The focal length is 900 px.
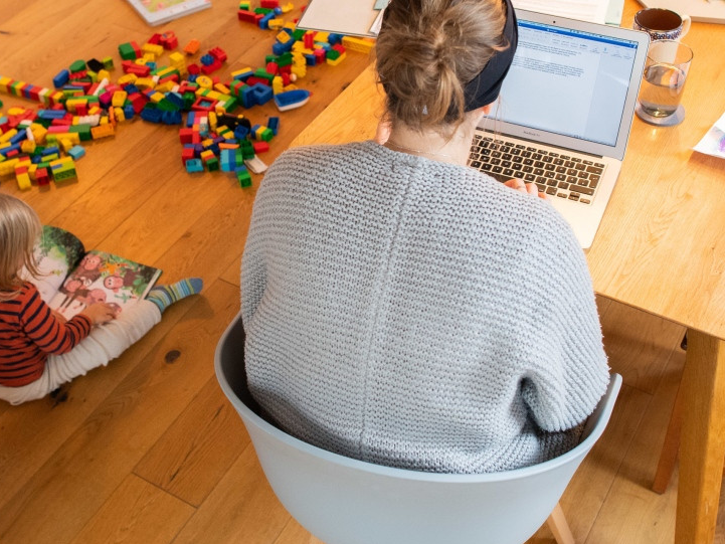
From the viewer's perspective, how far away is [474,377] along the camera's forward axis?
3.54 ft

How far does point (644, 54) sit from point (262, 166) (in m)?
1.44

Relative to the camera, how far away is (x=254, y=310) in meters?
1.28

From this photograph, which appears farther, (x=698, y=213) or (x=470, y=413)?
(x=698, y=213)

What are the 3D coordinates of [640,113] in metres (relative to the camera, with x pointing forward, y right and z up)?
(1.57, 0.50, 0.28)

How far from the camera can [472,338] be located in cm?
104

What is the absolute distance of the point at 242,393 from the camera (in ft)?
4.33

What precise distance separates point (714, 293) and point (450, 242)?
499mm

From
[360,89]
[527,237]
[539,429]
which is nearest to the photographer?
[527,237]

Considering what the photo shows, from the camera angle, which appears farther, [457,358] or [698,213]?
[698,213]

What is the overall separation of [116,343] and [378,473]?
1.25 meters

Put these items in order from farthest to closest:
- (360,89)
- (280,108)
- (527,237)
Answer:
(280,108) → (360,89) → (527,237)

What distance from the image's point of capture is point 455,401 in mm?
1097

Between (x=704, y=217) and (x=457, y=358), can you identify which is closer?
(x=457, y=358)

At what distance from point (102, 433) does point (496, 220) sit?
135 cm

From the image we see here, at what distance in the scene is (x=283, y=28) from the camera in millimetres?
3045

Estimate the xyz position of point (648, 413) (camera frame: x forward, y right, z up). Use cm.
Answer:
(201, 65, -32)

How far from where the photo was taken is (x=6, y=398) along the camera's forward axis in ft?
6.90

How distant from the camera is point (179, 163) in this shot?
8.78ft

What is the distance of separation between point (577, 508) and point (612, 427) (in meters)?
0.22

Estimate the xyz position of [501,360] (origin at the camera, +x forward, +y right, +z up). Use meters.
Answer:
(1.06, 0.17, -0.11)

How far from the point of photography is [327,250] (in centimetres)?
107

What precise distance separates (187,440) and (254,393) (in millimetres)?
841
